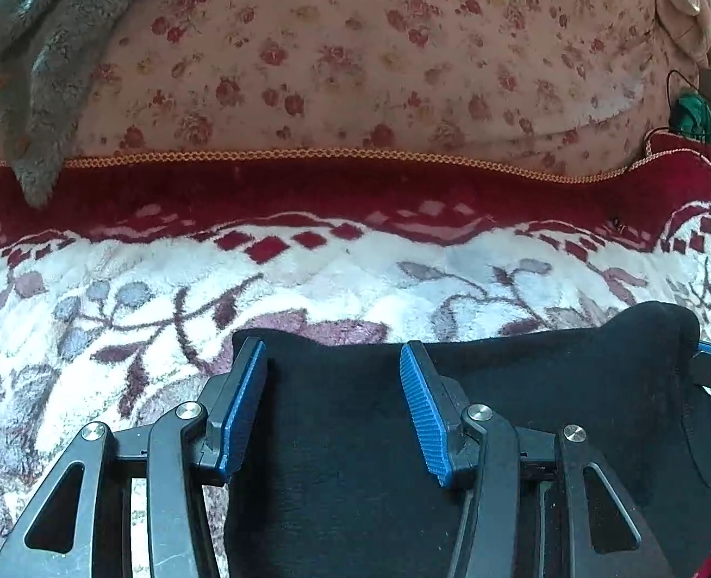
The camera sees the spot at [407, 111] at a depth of 301 millimeters.
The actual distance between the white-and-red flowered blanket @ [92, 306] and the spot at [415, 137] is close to 322 millimeters.
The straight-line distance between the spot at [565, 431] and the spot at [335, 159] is 296 millimeters.
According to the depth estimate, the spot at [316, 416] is 116 millimeters from the camera.
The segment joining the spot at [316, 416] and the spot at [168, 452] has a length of 62 millimeters.
